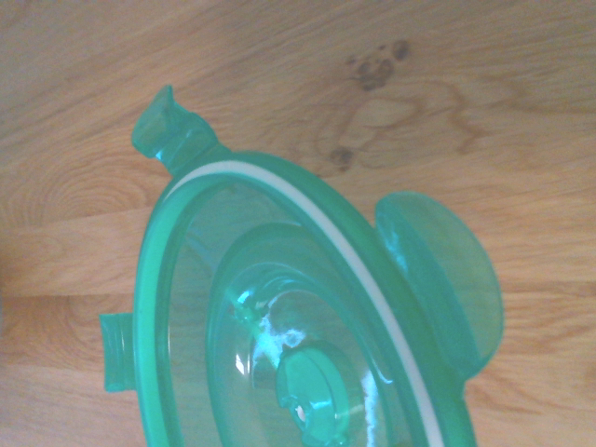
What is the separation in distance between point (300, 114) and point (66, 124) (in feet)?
0.638

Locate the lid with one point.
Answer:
[278, 345]

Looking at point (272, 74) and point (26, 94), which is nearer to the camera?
point (272, 74)

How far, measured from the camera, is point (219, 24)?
0.951ft

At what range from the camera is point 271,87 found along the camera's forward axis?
0.894ft

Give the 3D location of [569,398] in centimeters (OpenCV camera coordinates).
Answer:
(9.7, 6.5, 20.5)

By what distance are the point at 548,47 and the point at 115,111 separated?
24.9 centimetres

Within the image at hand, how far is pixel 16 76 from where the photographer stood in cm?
40.9

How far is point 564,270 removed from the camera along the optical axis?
0.202 metres

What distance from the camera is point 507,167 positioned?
0.210 metres

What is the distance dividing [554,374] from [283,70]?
0.172 metres

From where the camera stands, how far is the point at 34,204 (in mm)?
407

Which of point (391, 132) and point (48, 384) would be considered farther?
point (48, 384)

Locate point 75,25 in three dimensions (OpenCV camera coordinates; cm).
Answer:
(-14.2, -12.2, 36.1)

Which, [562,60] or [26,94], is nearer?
[562,60]

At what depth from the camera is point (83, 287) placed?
0.379 meters

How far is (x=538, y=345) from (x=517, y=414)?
0.096 feet

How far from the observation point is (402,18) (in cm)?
22.9
